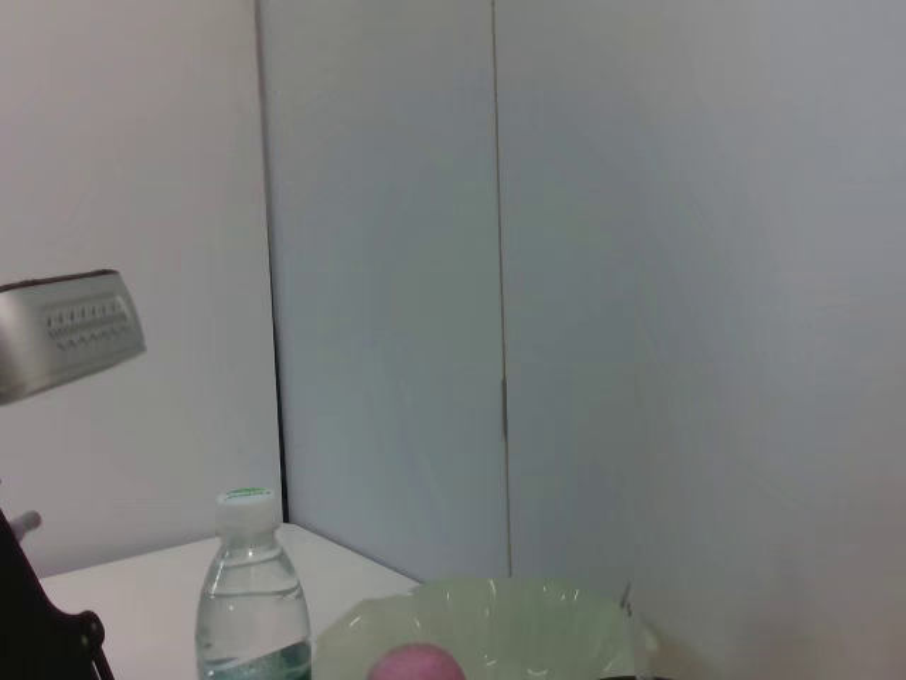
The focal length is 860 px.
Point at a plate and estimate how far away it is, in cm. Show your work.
Position in the image: (496, 624)
Edges: (327, 629), (626, 629)
Size in pixels = 626 − 327 = 299 px
Physical size ≈ 20.1 cm
Depth = focal length × physical size ÷ size in pixels = 860 × 20.1 ÷ 299 = 57.8 cm
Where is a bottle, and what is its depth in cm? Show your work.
Position in the image: (254, 601)
Edges: (203, 584), (300, 584)
Size in pixels = 300 − 203 = 97 px
Physical size ≈ 5.0 cm
Depth = focal length × physical size ÷ size in pixels = 860 × 5.0 ÷ 97 = 44.3 cm
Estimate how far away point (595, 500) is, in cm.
60.7
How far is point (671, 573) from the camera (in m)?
0.560
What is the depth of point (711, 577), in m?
0.536
